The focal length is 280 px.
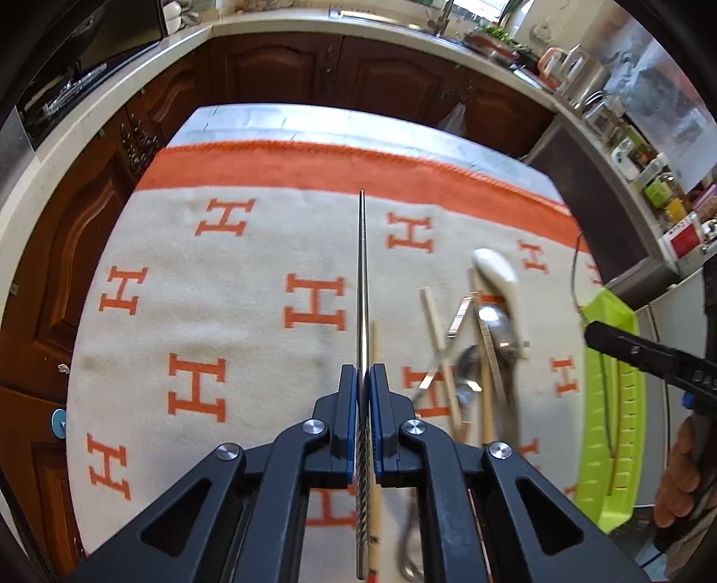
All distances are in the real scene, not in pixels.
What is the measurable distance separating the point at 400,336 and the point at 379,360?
0.087 feet

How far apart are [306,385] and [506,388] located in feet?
0.55

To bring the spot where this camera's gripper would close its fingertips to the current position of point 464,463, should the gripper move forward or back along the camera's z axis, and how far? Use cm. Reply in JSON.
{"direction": "back", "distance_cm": 6.3}

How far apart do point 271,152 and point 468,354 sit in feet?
0.95

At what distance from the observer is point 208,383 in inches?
6.50

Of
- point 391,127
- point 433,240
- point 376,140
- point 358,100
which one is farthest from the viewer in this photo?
point 358,100

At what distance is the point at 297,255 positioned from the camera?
220mm

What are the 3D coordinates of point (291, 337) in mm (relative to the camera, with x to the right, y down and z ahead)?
(-47, 24, 192)

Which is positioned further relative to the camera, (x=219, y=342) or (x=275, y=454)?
(x=219, y=342)

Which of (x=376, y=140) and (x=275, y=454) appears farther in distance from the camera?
(x=376, y=140)

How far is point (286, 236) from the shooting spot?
0.738 ft

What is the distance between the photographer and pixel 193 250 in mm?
202

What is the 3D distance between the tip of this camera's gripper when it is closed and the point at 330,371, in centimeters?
6.2

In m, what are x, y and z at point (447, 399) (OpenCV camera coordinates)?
(0.070, 0.073, 0.196)

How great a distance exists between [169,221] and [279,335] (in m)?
0.16

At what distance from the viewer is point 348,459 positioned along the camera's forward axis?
71 mm

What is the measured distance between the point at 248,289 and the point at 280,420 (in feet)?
0.33

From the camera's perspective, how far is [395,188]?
27.8 cm

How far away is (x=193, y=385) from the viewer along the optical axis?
0.531 feet

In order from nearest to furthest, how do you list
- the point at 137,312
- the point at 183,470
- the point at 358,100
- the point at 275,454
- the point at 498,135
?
the point at 275,454, the point at 183,470, the point at 137,312, the point at 358,100, the point at 498,135

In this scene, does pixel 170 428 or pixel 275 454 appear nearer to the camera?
pixel 275 454

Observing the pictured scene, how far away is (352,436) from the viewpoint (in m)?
0.08

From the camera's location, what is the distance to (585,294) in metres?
0.29

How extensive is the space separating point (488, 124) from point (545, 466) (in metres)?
0.96

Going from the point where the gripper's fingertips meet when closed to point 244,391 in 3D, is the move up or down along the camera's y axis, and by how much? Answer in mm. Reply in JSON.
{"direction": "down", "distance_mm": 24}

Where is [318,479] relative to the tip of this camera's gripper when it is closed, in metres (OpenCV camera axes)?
(-0.011, 0.015, -0.064)

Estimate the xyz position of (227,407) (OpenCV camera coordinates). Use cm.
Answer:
(-8.7, 7.0, 16.2)
